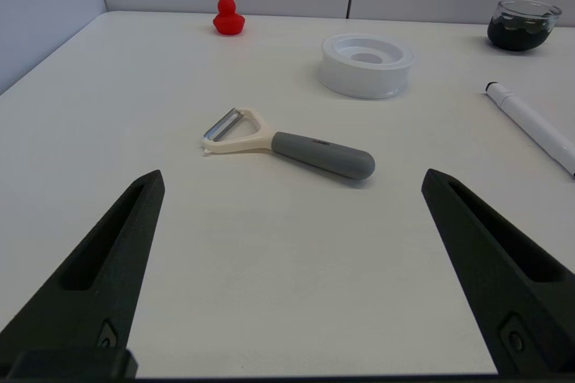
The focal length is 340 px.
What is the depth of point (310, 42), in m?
0.49
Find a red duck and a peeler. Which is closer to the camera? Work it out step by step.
Red duck: at (229, 20), depth: about 49.0 cm
Peeler: at (322, 153), depth: about 27.2 cm
Depths: 27.2 < 49.0
Closer: peeler
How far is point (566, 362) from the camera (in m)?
0.06
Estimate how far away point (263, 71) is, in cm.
42.0
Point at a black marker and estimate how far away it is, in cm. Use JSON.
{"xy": [537, 127], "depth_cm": 31.7}
